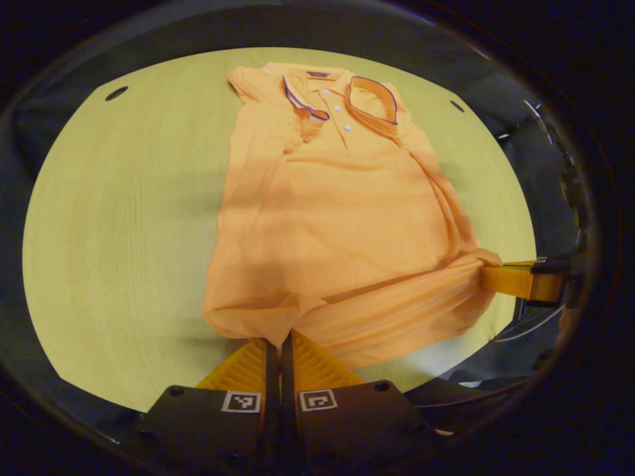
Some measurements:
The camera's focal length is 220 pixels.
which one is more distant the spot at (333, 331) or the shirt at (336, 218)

the shirt at (336, 218)

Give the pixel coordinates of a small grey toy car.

not found

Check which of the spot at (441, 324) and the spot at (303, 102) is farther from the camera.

the spot at (303, 102)

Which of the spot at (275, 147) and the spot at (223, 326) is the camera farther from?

the spot at (275, 147)

